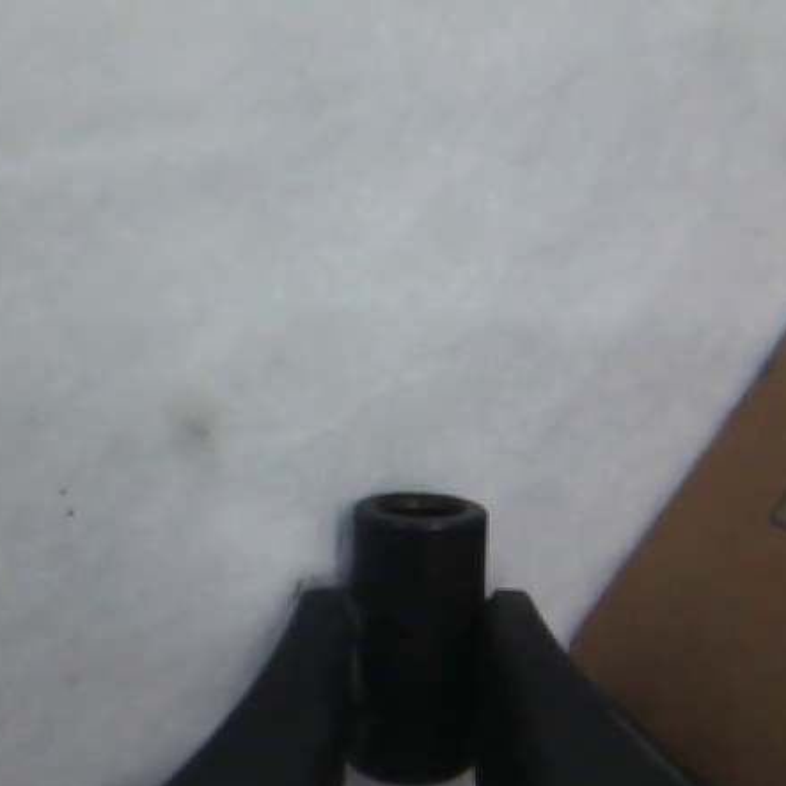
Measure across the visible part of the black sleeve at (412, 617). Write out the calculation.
Physical size ~ 3.6 cm
Edges: (402, 783), (420, 492)
Size in pixels = sqrt((420 - 402)**2 + (783 - 492)**2) = 292 px
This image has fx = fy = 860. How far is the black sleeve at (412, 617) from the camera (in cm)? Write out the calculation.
Depth = focal length * physical size / size in pixels = 860 * 3.6 / 292 = 10.6 cm
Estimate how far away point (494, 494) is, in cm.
12.7
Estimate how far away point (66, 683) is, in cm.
11.3
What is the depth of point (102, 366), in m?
0.107
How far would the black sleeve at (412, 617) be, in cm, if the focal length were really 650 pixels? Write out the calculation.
Depth = focal length * physical size / size in pixels = 650 * 3.6 / 292 = 8.0 cm
